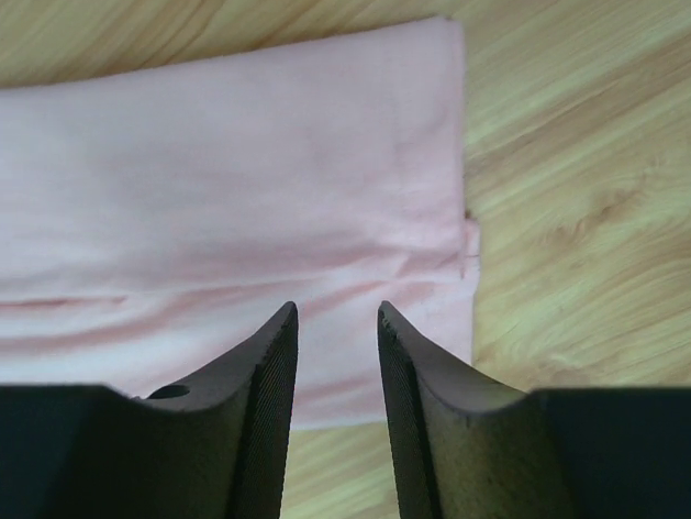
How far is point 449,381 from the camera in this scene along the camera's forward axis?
0.272 ft

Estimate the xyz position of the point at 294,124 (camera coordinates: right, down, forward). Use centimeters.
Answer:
(-2.3, -6.0, 19.0)

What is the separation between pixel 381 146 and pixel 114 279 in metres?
0.156

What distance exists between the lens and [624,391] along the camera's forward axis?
0.035m

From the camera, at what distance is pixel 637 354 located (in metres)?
0.247

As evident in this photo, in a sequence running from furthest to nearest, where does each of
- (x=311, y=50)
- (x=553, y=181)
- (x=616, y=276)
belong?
(x=616, y=276)
(x=553, y=181)
(x=311, y=50)

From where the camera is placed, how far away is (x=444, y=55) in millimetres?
178

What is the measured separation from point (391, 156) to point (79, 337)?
0.665 feet

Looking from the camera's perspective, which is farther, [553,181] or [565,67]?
[553,181]

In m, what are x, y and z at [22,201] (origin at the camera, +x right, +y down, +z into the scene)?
(-0.160, -0.029, 0.206)

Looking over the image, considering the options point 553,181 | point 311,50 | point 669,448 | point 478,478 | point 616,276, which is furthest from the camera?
point 616,276

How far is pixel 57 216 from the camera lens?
20.9 centimetres

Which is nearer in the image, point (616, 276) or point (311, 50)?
point (311, 50)

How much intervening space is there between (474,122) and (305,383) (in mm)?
172

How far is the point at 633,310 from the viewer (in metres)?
0.234

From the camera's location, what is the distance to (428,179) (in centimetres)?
20.1

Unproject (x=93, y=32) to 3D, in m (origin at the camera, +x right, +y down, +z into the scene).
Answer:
(-0.105, -0.095, 0.173)

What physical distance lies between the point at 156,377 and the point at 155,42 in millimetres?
184

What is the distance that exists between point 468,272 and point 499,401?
160mm

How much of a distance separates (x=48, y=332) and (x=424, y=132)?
234mm

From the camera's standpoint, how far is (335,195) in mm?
205

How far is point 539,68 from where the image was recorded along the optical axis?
0.180m

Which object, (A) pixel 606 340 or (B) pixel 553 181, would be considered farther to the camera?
(A) pixel 606 340
